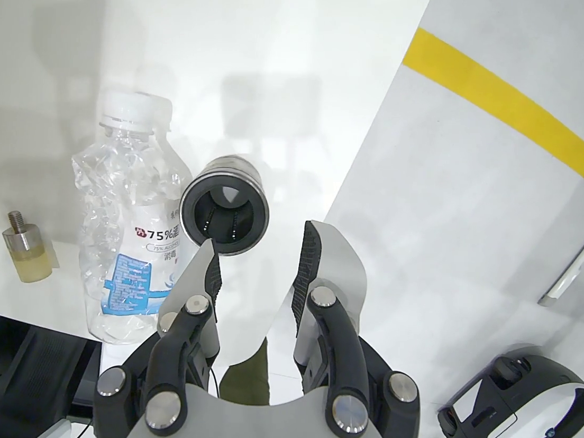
Input: How big is the small metal stud along its longest side, in cm?
Output: 6
Input: What distance is the small metal stud from the camera at, in cm?
Output: 21
